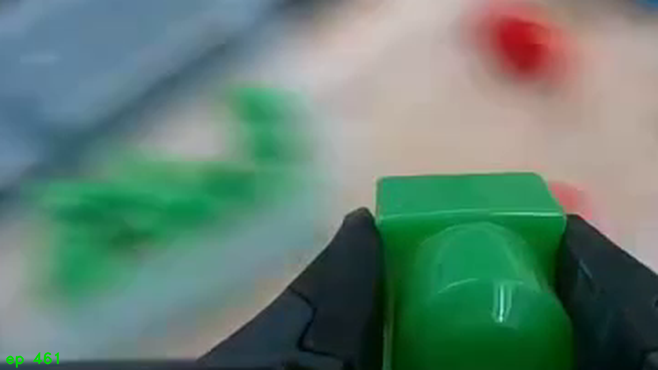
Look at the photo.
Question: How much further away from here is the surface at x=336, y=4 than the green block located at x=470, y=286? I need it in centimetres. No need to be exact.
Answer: 39 cm

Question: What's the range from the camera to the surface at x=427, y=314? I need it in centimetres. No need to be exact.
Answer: 8 cm

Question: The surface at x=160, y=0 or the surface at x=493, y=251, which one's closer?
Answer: The surface at x=493, y=251

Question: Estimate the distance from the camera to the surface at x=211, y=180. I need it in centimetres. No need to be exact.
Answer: 43 cm

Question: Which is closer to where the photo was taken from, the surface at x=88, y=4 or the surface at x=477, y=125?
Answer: The surface at x=88, y=4

